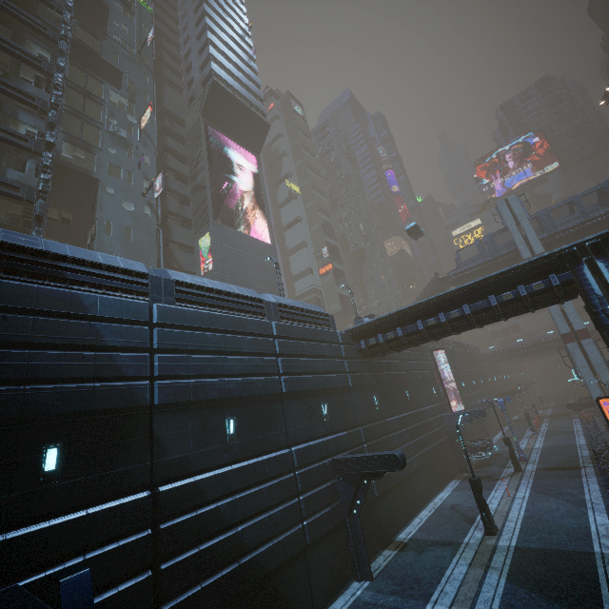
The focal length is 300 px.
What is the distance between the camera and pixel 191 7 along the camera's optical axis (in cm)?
4312

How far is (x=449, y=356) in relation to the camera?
3825cm

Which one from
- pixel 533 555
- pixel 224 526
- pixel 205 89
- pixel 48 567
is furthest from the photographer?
pixel 205 89

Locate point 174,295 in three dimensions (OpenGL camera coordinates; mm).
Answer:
(-5239, 365, -12281)

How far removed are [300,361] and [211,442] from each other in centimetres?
626

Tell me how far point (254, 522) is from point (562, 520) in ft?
51.0

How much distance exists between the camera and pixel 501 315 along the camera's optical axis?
53.4ft

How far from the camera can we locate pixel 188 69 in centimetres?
4047

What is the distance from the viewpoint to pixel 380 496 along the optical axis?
1734 centimetres

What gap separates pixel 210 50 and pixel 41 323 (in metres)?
43.1

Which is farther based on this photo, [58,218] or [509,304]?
[58,218]

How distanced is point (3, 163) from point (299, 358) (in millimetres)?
23541

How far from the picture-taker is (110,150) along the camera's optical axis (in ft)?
87.6

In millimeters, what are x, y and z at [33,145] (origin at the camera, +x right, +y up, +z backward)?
(-17990, 10591, -20234)

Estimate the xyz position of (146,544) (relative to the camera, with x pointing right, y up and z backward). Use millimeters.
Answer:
(-4321, -6553, -8305)

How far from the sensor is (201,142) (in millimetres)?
34625

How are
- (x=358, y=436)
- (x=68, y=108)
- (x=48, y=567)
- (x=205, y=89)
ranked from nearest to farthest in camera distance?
(x=48, y=567)
(x=358, y=436)
(x=68, y=108)
(x=205, y=89)

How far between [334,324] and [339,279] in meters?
41.0

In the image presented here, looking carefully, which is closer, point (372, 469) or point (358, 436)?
point (372, 469)

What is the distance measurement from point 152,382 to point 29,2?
123ft

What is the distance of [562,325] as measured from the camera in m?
32.0

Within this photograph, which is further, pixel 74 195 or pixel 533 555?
pixel 74 195

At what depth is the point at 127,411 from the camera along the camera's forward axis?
934cm
